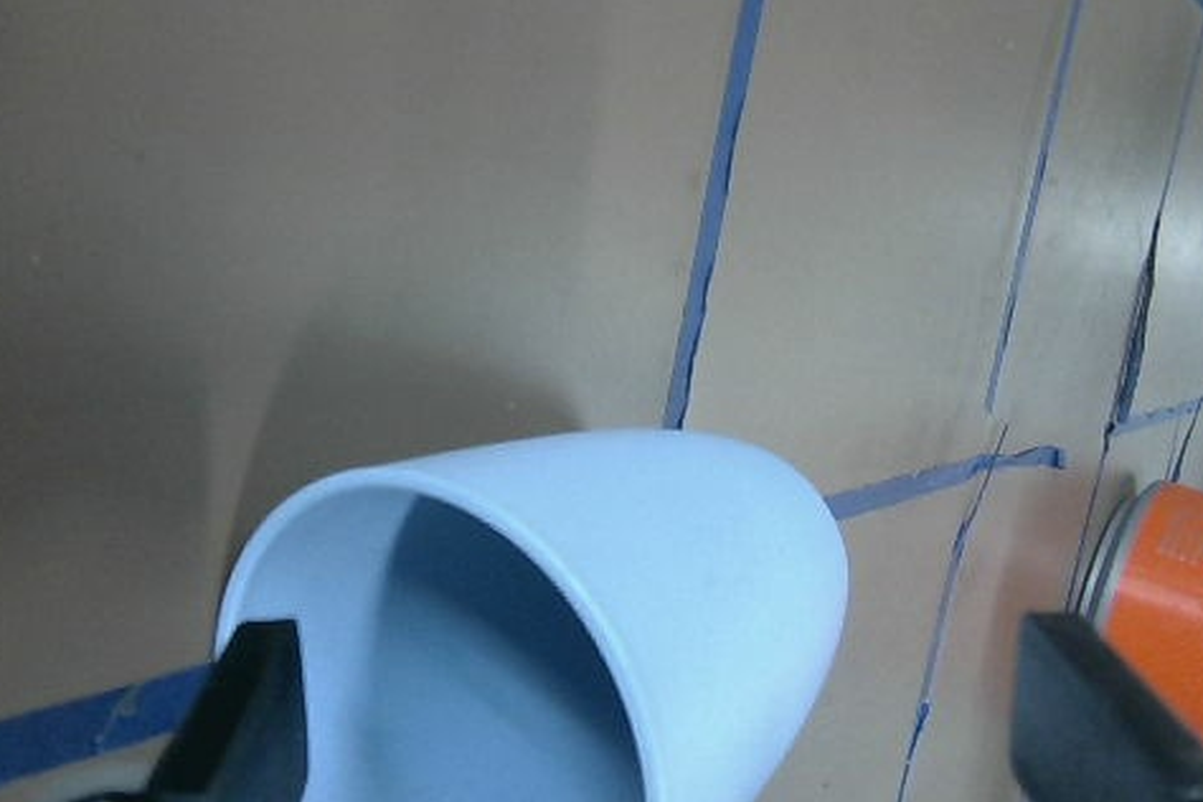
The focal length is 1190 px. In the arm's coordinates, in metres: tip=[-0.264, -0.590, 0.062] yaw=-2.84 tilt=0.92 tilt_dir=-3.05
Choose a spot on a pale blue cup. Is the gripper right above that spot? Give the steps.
Pale blue cup: at (480, 795)
Going straight down, the gripper lands at: (657, 641)
Gap right in the image ≈ 0.003 m
Gap up in the image ≈ -0.048 m
Image right, in the arm's axes = (cos(yaw), sin(yaw)) = (cos(-2.84), sin(-2.84)) = (-0.955, -0.297)
Image up, in the arm's axes = (-sin(yaw), cos(yaw)) = (0.297, -0.955)
Move = gap right × image right + gap up × image up = 0.003 × (-0.955, -0.297) + (-0.048) × (0.297, -0.955) = (-0.017, 0.045) m
Target = tip + move = (-0.264, -0.590) + (-0.017, 0.045) = (-0.281, -0.545) m
Length of the move = √((-0.017)² + 0.045²) = 0.048 m
Lined up (within 0.02 m)? 0.048 ≥ 0.02, so no
